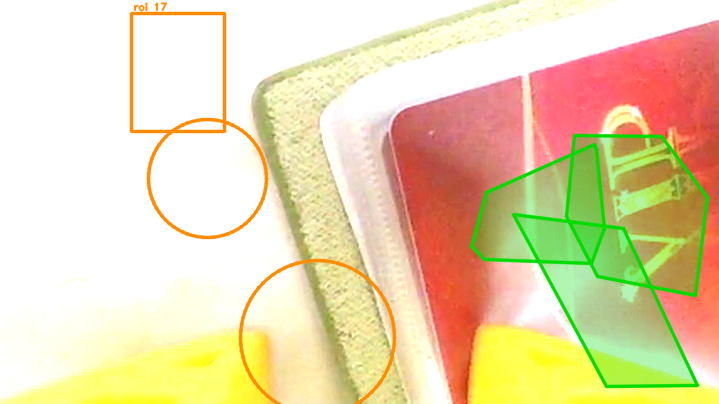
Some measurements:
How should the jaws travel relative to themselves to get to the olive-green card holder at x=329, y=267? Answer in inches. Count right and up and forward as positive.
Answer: -0.2, +0.5, +0.2
